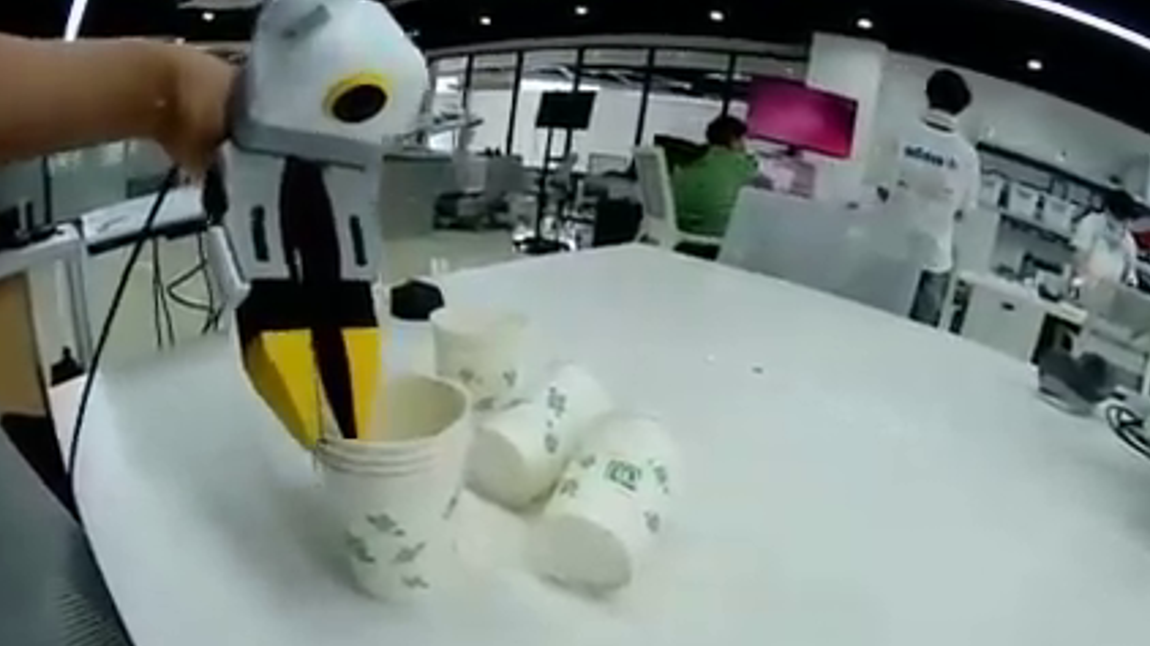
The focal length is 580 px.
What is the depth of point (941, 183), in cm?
204.0
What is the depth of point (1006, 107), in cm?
371.4
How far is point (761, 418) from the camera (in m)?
0.511
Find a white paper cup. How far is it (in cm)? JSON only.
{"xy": [600, 527], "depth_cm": 26.2}
